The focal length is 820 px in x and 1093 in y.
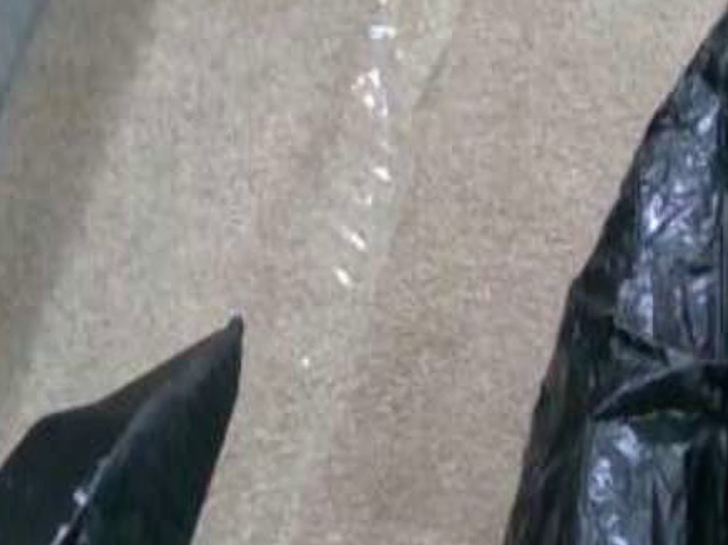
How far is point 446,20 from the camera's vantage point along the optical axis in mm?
455

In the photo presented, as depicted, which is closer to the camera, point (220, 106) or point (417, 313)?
point (417, 313)

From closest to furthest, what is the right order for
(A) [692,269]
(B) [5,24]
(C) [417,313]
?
(A) [692,269], (C) [417,313], (B) [5,24]

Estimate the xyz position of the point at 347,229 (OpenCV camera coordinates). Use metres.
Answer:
(-0.006, -0.015, 0.418)

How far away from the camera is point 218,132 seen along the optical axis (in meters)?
0.44

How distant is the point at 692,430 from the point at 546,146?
1.124 feet

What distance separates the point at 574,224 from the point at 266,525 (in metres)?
0.18

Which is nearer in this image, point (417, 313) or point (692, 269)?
point (692, 269)

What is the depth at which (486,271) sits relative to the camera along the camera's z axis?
40.3cm

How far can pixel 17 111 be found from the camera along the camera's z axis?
1.502 ft

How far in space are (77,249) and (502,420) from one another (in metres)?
0.22

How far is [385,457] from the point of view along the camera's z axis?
37.7 centimetres

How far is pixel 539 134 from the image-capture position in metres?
0.43

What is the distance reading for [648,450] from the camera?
91mm

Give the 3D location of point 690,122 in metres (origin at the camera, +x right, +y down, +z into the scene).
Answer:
(0.043, -0.015, 0.105)

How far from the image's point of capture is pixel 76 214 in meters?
0.43

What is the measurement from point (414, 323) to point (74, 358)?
16.0 centimetres

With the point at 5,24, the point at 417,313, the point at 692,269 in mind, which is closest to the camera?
the point at 692,269

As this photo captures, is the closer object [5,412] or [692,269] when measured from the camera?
[692,269]

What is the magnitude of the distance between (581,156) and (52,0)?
0.29 meters

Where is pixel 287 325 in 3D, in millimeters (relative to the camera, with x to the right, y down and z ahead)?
(-35, 20, 404)

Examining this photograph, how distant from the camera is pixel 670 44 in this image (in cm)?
43.8

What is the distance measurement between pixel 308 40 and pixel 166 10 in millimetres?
78
